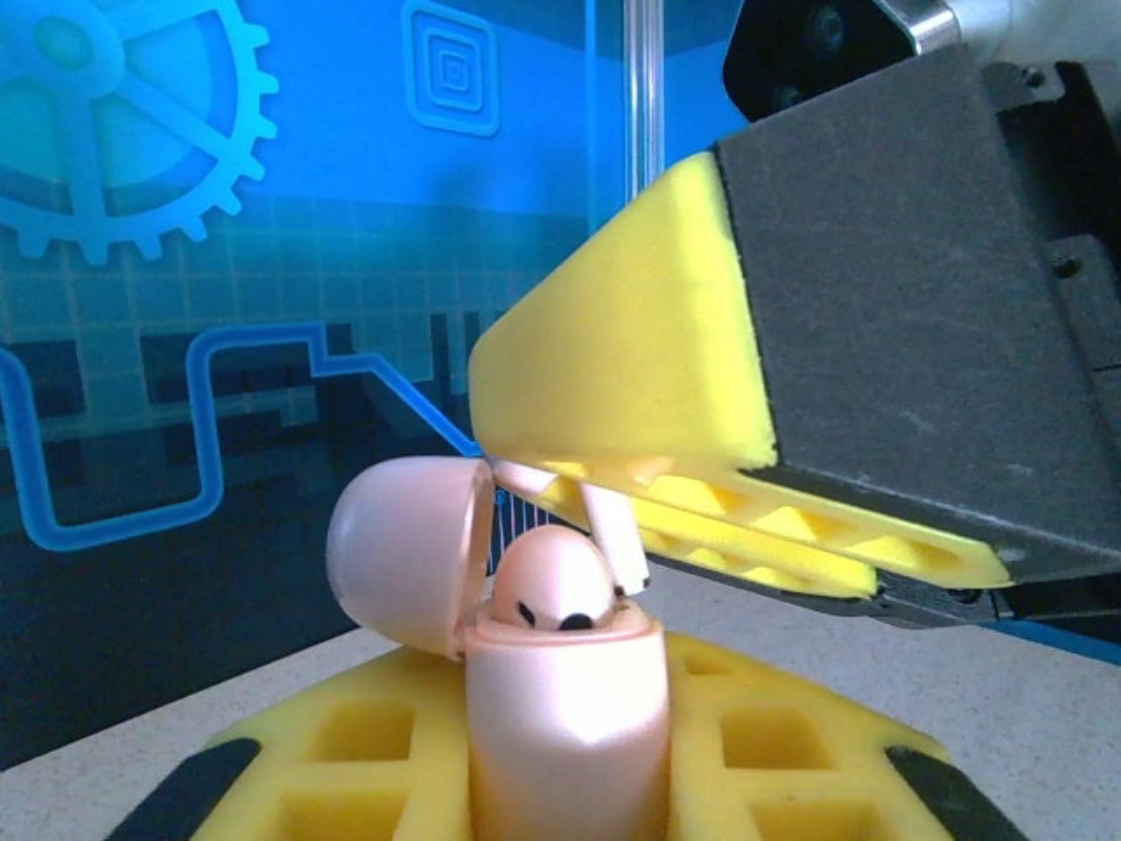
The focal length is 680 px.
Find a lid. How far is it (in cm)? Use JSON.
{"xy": [410, 521], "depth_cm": 6.7}
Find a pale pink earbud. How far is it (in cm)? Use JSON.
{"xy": [554, 586], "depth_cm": 6.6}
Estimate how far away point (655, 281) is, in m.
0.070
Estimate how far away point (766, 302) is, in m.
0.065
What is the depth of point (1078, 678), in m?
0.540
